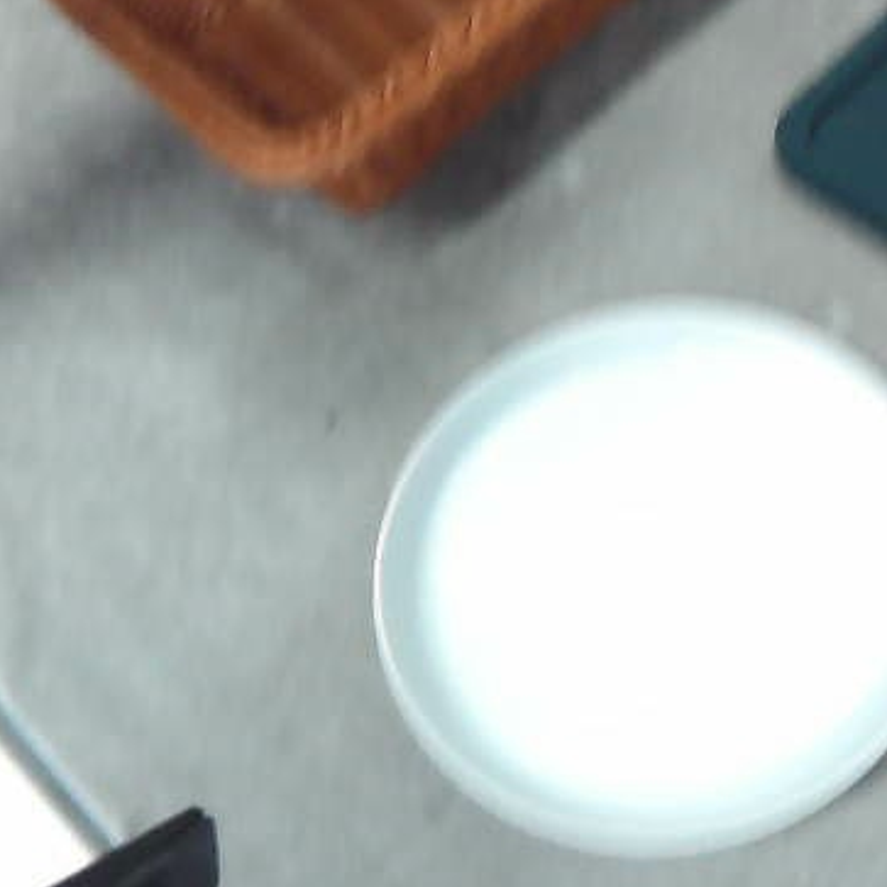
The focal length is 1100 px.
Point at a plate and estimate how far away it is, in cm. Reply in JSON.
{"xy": [668, 565], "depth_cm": 36.4}
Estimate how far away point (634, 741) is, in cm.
34.4
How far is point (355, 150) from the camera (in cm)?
38.2
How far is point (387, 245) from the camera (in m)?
0.435
